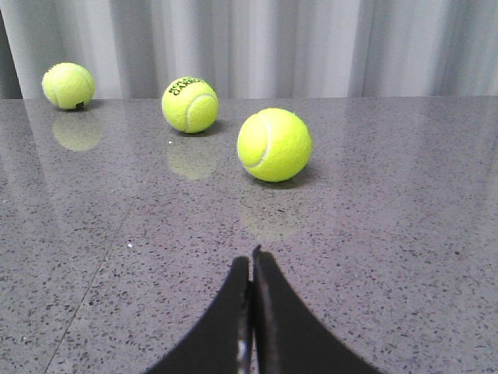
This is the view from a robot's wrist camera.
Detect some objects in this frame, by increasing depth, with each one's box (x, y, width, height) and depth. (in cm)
- yellow tennis ball: [237, 108, 76, 74], 31.3 cm
- yellow tennis ball: [162, 76, 57, 57], 43.1 cm
- yellow tennis ball: [42, 62, 53, 48], 52.0 cm

